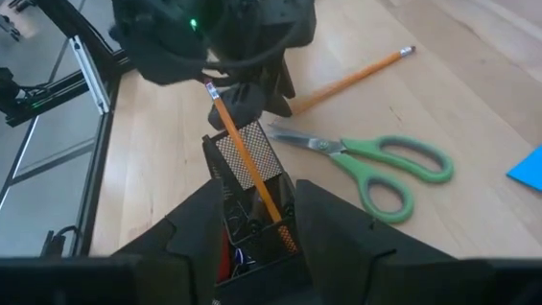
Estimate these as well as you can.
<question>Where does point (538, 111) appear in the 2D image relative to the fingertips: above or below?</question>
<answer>Point (538, 111) appears above the fingertips in the 2D image.</answer>
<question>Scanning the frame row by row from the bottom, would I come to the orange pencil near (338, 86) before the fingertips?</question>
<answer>No.</answer>
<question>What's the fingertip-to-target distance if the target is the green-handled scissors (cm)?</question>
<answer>21.8 centimeters.</answer>
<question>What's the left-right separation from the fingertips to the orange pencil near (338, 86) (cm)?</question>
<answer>Estimate: 11.7 centimeters right.</answer>
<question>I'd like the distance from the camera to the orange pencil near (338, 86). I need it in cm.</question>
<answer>Looks like 38.3 centimeters.</answer>
